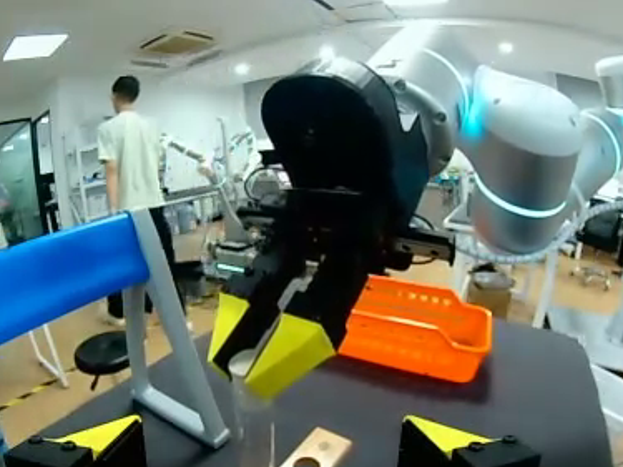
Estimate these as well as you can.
What is the distance between the camera and pixel 93,127?
A. 12.9 feet B. 6.8 feet
A
How far is pixel 274,37 from where the picture was taken?
A. 12.7 feet B. 8.8 feet
A
Tell me how far into the scene pixel 191,281 sits, measured from the camera.
A. 8.4 feet B. 2.8 feet C. 1.6 feet D. 4.8 feet
A
What's the distance to pixel 161,301 from the camera position?
A. 1.8 feet B. 1.0 feet
B
Along the viewing direction, how far away is pixel 279,353?
A. 0.3 feet B. 0.2 feet C. 0.8 feet D. 0.5 feet
D
Give me the depth of pixel 451,278.
A. 14.5 feet B. 9.9 feet C. 21.2 feet
B
If you stretched a string from pixel 130,331 straight to pixel 93,127, how long would it be?
A. 15.5 feet B. 23.0 feet
A
